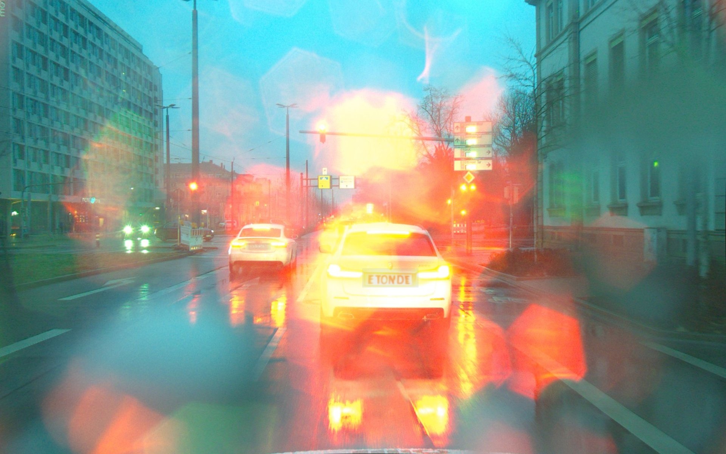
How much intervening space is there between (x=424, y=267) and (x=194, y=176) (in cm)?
2461

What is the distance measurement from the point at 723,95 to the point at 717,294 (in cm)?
930

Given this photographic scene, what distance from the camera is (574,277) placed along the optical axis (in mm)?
15605

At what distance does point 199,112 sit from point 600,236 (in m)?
19.5

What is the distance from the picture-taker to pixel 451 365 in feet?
24.5

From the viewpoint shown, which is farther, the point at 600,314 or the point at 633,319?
the point at 600,314

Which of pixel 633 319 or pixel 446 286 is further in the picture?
pixel 633 319

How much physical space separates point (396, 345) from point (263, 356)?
1613 millimetres

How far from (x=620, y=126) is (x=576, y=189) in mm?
4289

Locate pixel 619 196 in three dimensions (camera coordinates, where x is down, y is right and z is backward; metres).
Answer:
(-0.95, 9.31, -22.68)

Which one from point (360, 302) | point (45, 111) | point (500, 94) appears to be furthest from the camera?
point (45, 111)

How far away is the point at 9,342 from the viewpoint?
7531 mm

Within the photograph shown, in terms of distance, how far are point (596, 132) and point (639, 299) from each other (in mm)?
15786

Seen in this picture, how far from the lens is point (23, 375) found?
626cm

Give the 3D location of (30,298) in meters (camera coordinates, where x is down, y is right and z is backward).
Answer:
(1.41, -6.65, -12.01)

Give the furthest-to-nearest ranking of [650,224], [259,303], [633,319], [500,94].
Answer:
1. [500,94]
2. [650,224]
3. [259,303]
4. [633,319]

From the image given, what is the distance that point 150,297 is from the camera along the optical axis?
1222 centimetres

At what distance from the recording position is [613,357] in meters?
7.06

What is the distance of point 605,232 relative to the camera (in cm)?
2355

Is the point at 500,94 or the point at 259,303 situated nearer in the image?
the point at 259,303

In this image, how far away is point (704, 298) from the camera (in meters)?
8.91

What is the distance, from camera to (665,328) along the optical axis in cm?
889

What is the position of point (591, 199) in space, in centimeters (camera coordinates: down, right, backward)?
(-93, 906, -2487)
